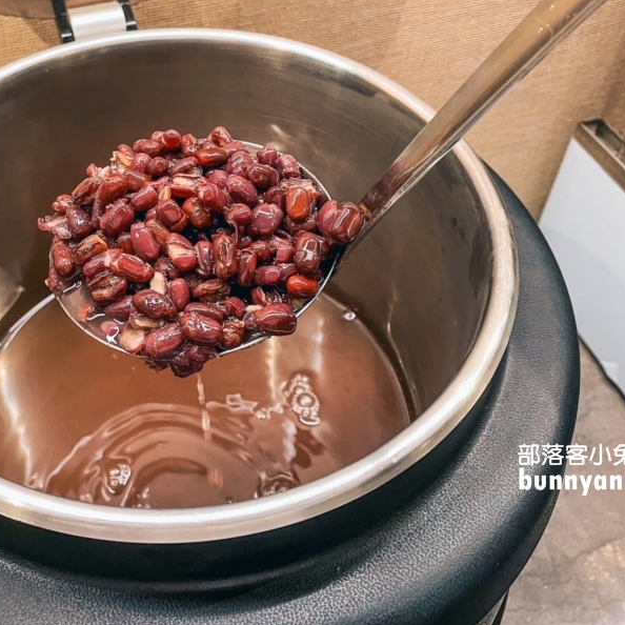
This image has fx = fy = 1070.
I'd like the distance from the camera to the cooker hinge. No need to be exact. approximately 46 cm
Find the distance between the point at 104,374 and the camera. No need to be exact. approximately 48 cm
nearer the camera? the inner pot rim or the point at 160,310 the inner pot rim
Quick one: depth of the stainless steel inner pot? No need to be exact. approximately 47 cm
depth from camera for the point at 48,67
No need to be exact. approximately 45 cm
